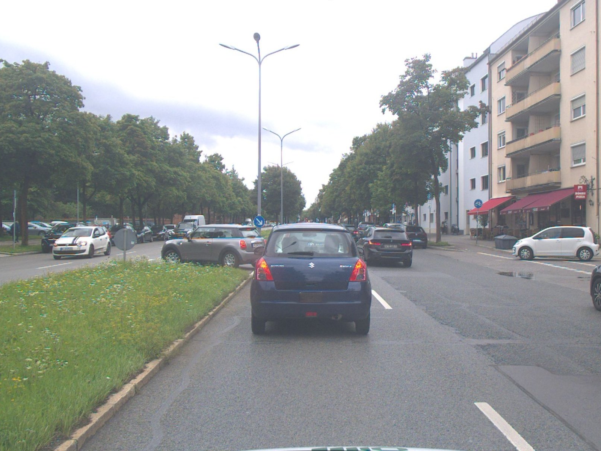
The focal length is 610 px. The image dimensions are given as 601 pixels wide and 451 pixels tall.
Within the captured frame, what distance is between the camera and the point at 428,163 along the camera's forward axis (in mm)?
40928

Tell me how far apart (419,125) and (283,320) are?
1355 inches

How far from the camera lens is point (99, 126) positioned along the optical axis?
4636 cm

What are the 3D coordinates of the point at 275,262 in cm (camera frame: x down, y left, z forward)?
(47, 34, 810)

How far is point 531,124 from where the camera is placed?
4324cm

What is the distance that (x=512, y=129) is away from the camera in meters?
47.6

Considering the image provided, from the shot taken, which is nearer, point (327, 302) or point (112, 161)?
point (327, 302)

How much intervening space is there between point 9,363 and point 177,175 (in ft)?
191

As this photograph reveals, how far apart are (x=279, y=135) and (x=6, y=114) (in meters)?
29.2

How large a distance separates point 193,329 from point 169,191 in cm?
5515

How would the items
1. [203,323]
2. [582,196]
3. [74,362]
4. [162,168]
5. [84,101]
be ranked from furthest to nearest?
[162,168], [84,101], [582,196], [203,323], [74,362]

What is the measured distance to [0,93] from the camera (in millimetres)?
37021

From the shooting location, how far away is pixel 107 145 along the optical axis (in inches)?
1811

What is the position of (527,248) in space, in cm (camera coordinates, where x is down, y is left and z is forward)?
(96, -1004, 2640)

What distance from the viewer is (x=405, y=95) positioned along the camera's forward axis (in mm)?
38493

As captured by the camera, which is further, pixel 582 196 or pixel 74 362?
pixel 582 196

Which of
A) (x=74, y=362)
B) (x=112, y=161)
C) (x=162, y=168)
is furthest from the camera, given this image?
(x=162, y=168)

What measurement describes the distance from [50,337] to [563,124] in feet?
125

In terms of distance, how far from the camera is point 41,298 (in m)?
10.2

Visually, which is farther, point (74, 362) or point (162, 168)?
point (162, 168)

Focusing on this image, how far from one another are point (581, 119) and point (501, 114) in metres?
14.7

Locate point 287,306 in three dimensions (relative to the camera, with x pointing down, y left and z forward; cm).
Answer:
(102, 17, 803)

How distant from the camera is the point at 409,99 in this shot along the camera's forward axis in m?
38.4
